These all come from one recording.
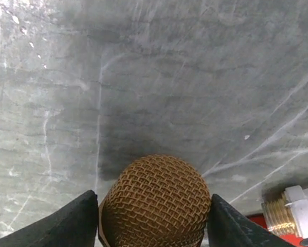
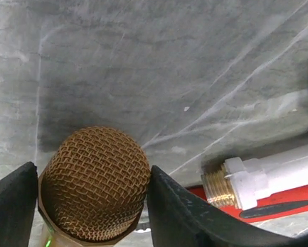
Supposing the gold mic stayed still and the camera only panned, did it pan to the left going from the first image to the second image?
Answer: no
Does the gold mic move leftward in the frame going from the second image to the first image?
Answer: no
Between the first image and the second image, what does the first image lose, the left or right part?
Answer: right
